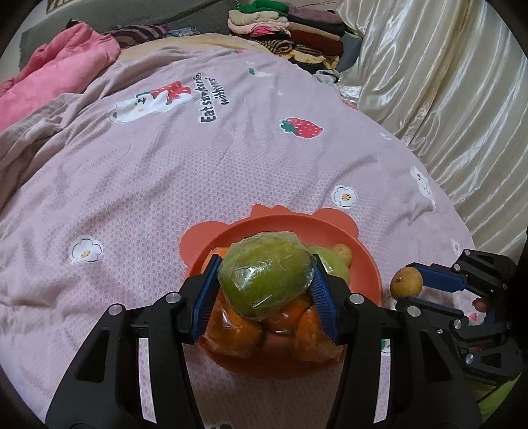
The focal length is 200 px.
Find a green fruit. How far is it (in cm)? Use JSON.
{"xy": [264, 270], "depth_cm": 9.2}
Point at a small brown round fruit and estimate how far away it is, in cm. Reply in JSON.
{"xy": [408, 282], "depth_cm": 10.4}
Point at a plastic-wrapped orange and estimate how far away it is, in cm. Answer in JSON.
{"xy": [312, 344], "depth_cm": 9.6}
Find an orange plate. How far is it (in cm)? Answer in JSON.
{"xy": [329, 227], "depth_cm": 17.9}
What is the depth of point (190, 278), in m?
0.093
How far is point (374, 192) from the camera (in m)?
0.232
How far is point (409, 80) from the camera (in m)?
0.874
